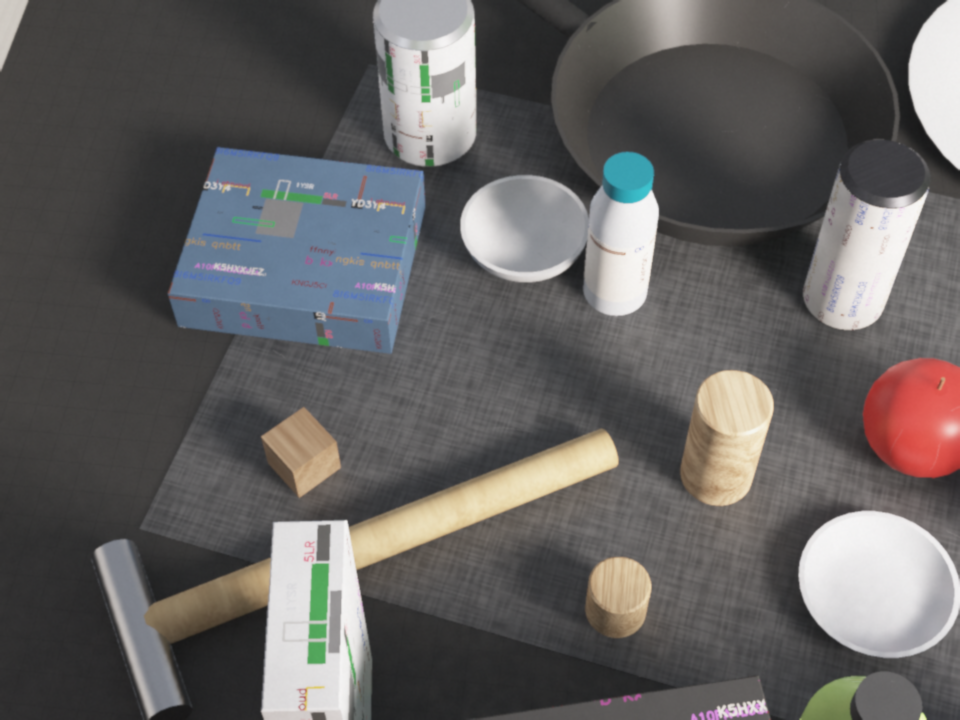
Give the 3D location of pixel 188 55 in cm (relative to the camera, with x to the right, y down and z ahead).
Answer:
(-22.0, -23.0, 112.0)

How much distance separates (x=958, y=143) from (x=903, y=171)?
7.70 inches

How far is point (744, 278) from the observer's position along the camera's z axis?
1000 millimetres

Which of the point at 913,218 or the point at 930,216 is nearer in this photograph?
the point at 913,218

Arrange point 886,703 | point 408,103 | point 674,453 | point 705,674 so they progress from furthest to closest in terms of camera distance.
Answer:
1. point 408,103
2. point 674,453
3. point 705,674
4. point 886,703

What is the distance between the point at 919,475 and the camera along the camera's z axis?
2.919 feet

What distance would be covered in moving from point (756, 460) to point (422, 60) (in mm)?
335

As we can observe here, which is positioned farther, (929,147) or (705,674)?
(929,147)

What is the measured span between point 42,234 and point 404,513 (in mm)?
347

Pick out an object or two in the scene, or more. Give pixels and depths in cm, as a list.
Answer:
- can (865, 233): 88.8 cm
- pan (720, 106): 108.0 cm

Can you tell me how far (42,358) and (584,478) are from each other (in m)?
0.36

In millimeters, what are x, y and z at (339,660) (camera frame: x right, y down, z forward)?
(-63, 135, 668)

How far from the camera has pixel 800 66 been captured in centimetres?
109.8

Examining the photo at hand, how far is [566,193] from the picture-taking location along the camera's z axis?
3.307 feet

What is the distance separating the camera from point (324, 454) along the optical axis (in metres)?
0.90

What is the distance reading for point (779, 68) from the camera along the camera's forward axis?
1100 mm

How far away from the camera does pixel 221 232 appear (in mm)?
976

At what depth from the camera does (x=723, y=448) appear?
84.8 centimetres
